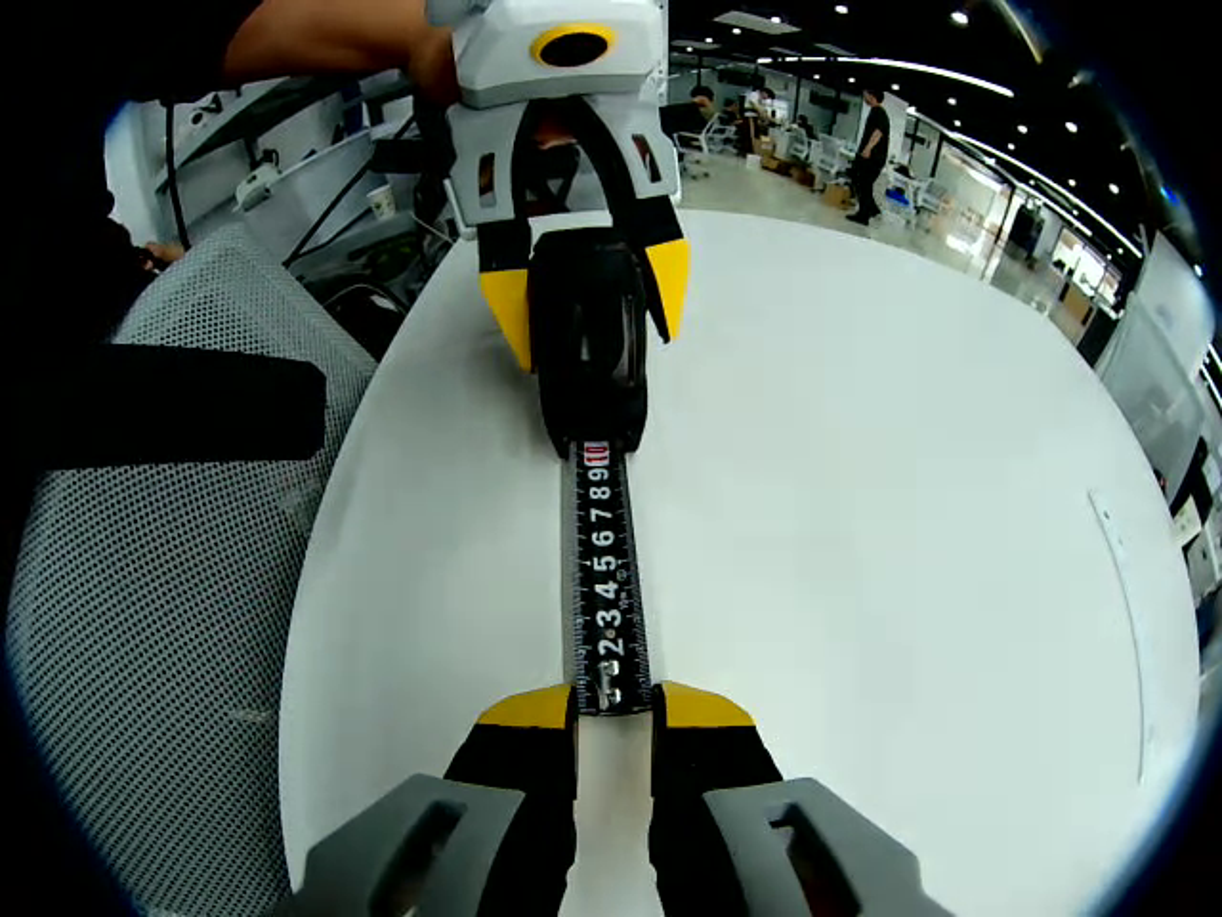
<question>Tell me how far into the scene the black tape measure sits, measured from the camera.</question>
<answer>114 millimeters</answer>
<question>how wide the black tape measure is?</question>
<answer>22 millimeters</answer>
